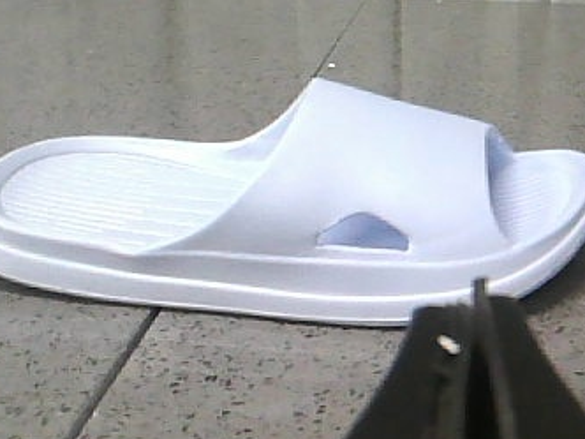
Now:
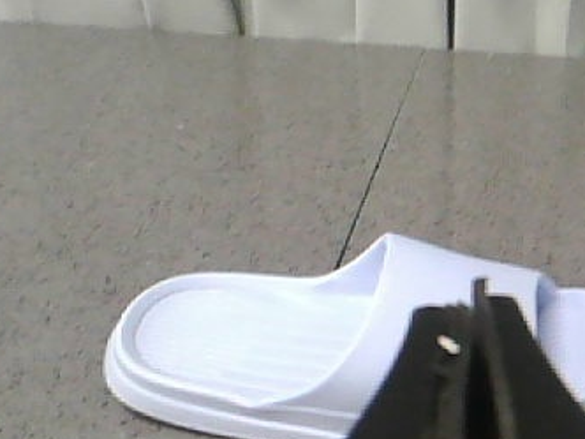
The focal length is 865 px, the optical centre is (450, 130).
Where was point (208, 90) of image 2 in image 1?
[127, 25]
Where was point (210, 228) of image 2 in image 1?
[113, 128]
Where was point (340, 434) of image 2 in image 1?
[246, 285]
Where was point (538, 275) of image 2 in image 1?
[486, 127]
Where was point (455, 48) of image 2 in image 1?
out of view
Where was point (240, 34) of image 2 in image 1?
out of view
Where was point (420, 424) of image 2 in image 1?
on the gripper
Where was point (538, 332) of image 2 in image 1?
[488, 188]
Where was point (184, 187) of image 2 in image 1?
[87, 97]
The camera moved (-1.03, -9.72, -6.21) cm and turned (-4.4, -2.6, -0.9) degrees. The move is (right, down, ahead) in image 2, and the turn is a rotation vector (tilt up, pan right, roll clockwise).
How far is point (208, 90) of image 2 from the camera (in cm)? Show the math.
Match in image 1: (127, 25)
Lens distortion: small
Corrected for the turn = (127, 25) rotated by (4.4, 2.6, 0.9) degrees = (170, -46)
Disparity in y = -46 - 90 = -136 px
Pixels from centre = -46 - 130 = -176 px
Depth = (focal length * move down - pixels from centre * move ahead) / disparity = (865 * (-9.72) - (-176) * (-6.21)) / (-136) = (-8407.8 - 1092.96) / (-136) = -9500.76 / (-136) = 69.9 cm
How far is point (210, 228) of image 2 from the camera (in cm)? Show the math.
Match in image 1: (113, 128)
Lens distortion: small
Corrected for the turn = (113, 128) rotated by (4.4, 2.6, 0.9) degrees = (157, 57)
Disparity in y = 57 - 228 = -171 px
Pixels from centre = 57 - 130 = -73 px
Depth = (focal length * move down - pixels from centre * move ahead) / disparity = (865 * (-9.72) - (-73) * (-6.21)) / (-171) = (-8407.8 - 453.33) / (-171) = -8861.13 / (-171) = 51.8 cm
